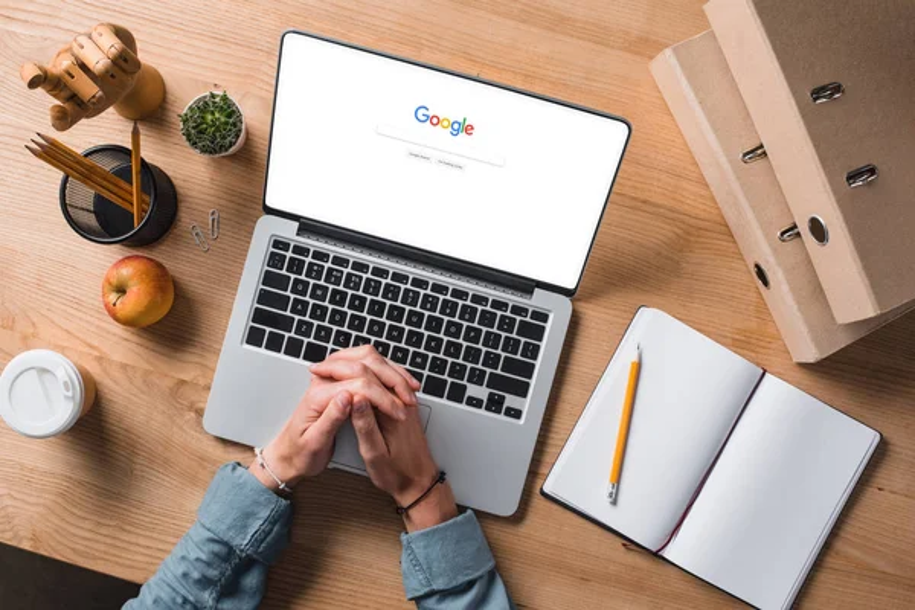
What's the z-distance of the blank notebook page at (656, 430) from the camera? -> 107.4cm.
Tell me the distance from the viewpoint to the laptop keyboard at (400, 324). -> 105.5cm.
How far is the cardboard binder folder at (752, 197) from where the picture was taken? -> 103.5cm.
How much distance separates the camera from the laptop at (418, 252)? -> 105.1cm.
I want to know how far the yellow pencil at (624, 426) is from the camera. -> 106.9cm.
How far is point (313, 162) from where the picture was taken? -> 103.4cm.
